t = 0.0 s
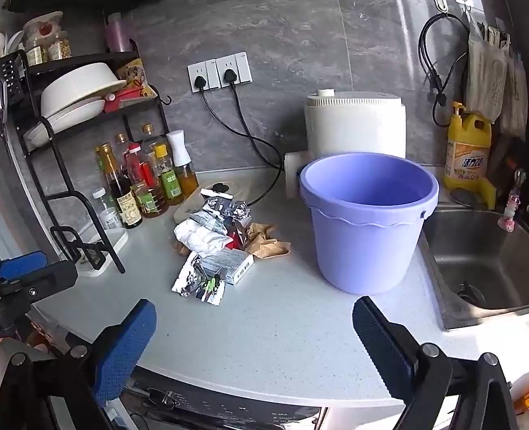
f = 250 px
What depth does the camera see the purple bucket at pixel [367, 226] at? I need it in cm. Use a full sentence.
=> The camera depth at the purple bucket at pixel [367, 226] is 25.8 cm.
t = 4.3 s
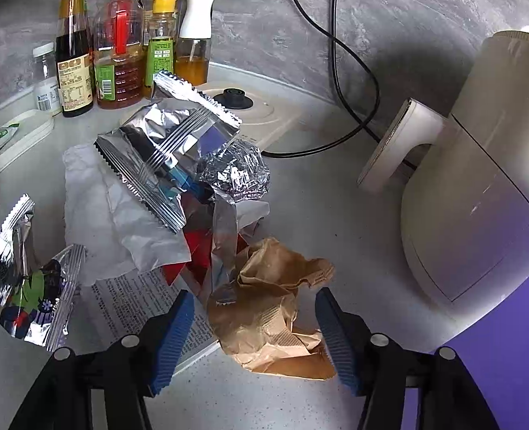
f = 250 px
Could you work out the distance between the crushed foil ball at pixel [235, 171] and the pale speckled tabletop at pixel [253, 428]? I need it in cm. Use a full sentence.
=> The Euclidean distance from the crushed foil ball at pixel [235, 171] to the pale speckled tabletop at pixel [253, 428] measures 15.3 cm.
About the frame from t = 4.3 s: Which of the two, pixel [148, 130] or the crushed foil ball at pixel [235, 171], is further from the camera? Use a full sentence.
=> Of pixel [148, 130] and the crushed foil ball at pixel [235, 171], the one farther from the camera is the crushed foil ball at pixel [235, 171].
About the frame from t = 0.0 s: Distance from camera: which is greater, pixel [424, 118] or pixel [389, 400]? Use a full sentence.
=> Depth comparison of pixel [424, 118] and pixel [389, 400]: the farther is pixel [424, 118].
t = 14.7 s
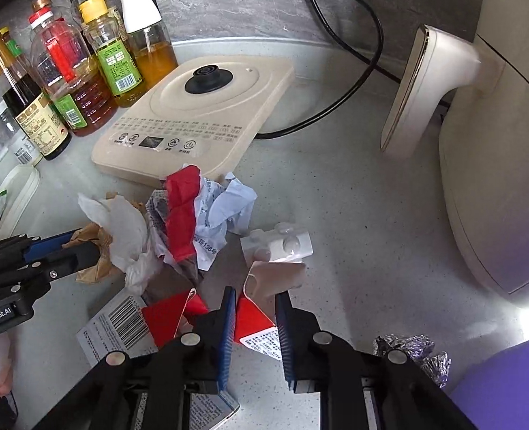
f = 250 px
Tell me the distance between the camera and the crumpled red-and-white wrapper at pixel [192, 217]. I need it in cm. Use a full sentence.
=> In camera coordinates, the crumpled red-and-white wrapper at pixel [192, 217] has a depth of 12.4 cm.
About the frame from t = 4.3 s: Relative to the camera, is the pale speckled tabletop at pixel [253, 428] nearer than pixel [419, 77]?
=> Yes
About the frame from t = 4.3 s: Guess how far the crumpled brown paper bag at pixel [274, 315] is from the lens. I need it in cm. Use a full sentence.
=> The distance between the lens and the crumpled brown paper bag at pixel [274, 315] is 11.4 cm.
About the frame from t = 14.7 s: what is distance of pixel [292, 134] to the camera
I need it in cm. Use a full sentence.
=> Relative to the camera, pixel [292, 134] sits at a depth of 23.2 cm.
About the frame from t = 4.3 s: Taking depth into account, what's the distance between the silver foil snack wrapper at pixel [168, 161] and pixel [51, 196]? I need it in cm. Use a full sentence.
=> The direct distance between the silver foil snack wrapper at pixel [168, 161] and pixel [51, 196] works out to 17.6 cm.
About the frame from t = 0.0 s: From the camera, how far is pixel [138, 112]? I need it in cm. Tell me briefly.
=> The distance from the camera to pixel [138, 112] is 69.7 cm.
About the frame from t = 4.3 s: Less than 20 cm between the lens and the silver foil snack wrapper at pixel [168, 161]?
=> Yes
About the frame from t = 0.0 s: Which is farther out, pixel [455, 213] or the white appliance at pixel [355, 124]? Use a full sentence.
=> Depth comparison of pixel [455, 213] and the white appliance at pixel [355, 124]: the farther is pixel [455, 213].
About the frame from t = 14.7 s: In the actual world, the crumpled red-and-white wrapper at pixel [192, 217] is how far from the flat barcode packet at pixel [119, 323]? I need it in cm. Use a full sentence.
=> distance from the crumpled red-and-white wrapper at pixel [192, 217] to the flat barcode packet at pixel [119, 323] is roughly 8.4 cm
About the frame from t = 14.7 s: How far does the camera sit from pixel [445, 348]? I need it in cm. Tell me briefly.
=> The distance between the lens and pixel [445, 348] is 11.8 cm.
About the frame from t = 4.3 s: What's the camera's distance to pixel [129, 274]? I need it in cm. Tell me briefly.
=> Pixel [129, 274] appears at a camera distance of 13.3 cm.
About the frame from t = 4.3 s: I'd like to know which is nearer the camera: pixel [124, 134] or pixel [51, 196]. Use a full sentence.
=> Measured from the camera, the closer of pixel [124, 134] and pixel [51, 196] is pixel [124, 134].
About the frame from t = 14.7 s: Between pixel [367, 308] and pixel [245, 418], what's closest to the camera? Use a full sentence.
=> Comparing how far pixel [367, 308] and pixel [245, 418] are from the camera, the nearer is pixel [245, 418].
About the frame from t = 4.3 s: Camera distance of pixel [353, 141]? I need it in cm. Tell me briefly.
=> Pixel [353, 141] sits 35.3 cm from the camera.
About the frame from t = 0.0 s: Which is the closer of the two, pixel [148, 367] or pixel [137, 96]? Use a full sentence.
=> Of pixel [148, 367] and pixel [137, 96], the lower depth value goes to pixel [148, 367].
